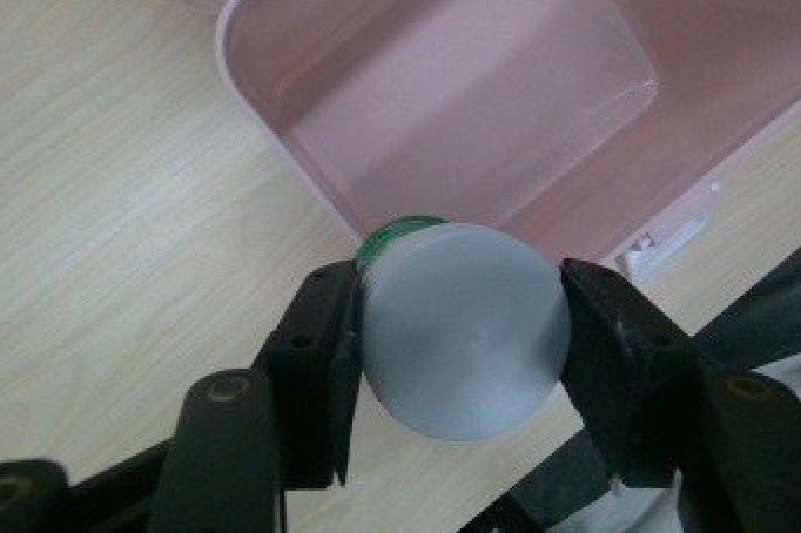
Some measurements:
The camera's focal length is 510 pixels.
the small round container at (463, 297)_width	40 millimeters
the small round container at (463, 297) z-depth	93 millimeters
